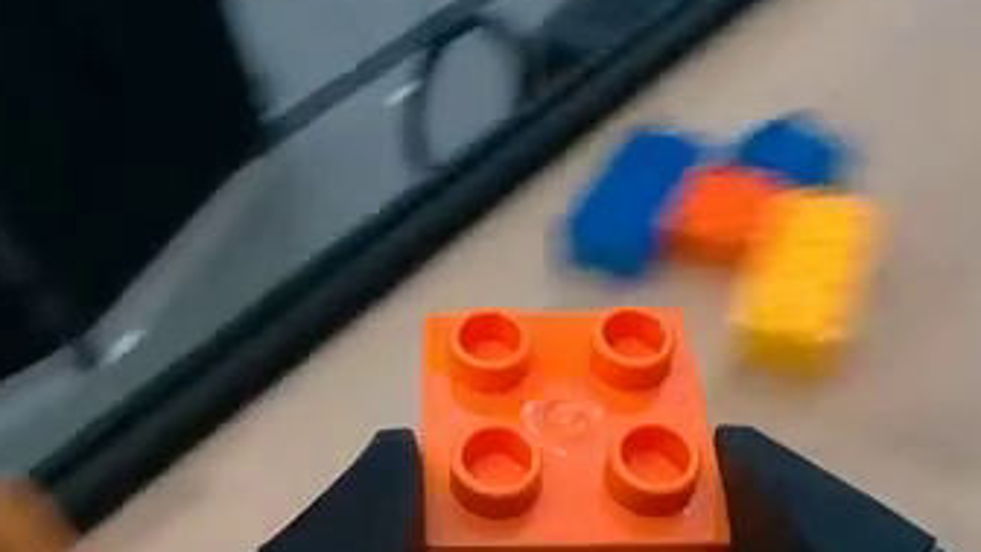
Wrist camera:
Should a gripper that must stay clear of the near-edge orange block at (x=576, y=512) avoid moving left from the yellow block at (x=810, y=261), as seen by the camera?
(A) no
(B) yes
B
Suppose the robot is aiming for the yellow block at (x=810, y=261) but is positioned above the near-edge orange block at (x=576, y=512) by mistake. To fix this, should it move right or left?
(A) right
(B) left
A
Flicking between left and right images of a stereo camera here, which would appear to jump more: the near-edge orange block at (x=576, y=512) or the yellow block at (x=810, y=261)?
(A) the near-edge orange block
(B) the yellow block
A
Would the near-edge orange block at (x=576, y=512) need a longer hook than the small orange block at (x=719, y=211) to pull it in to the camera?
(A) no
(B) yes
A
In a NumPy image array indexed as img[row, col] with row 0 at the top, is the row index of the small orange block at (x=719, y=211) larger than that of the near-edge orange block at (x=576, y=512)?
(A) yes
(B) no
B
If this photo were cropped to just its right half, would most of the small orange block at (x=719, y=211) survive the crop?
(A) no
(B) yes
B
